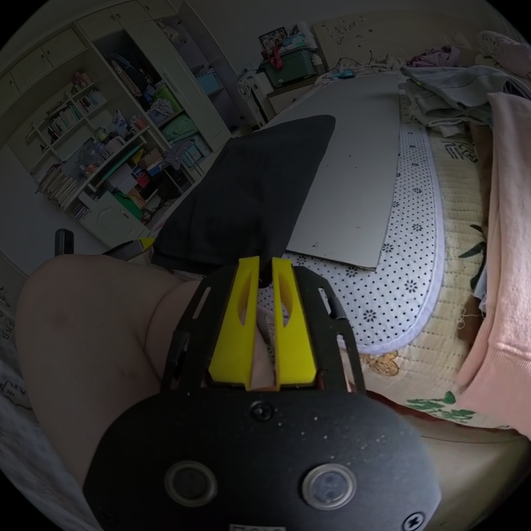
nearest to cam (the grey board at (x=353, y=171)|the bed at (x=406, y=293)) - The bed.
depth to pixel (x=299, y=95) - 1.533 m.
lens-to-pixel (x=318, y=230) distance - 0.234 m.
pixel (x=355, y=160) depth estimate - 0.288 m.
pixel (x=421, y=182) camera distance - 0.209 m.
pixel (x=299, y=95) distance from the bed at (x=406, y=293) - 2.298 m.
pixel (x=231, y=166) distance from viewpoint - 0.399 m.
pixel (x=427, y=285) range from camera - 0.147 m.
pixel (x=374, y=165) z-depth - 0.261 m.
